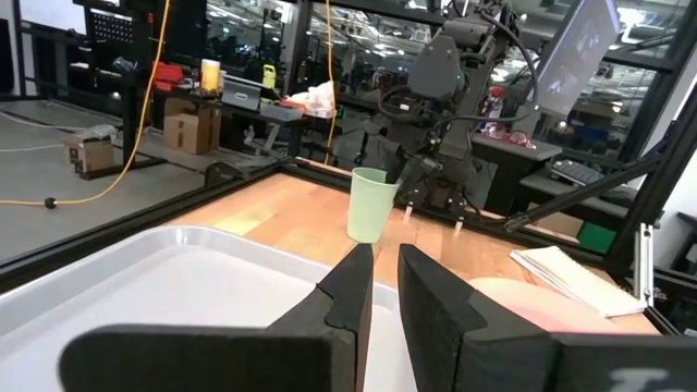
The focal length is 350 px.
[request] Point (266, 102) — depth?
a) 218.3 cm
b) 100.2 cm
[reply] a
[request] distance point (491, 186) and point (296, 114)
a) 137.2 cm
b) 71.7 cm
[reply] a
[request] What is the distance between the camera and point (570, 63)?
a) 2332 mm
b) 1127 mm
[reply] b
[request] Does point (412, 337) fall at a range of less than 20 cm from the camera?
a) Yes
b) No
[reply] a
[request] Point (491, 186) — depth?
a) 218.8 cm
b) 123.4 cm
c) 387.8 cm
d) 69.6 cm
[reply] b
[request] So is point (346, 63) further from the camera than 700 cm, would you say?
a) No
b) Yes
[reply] a
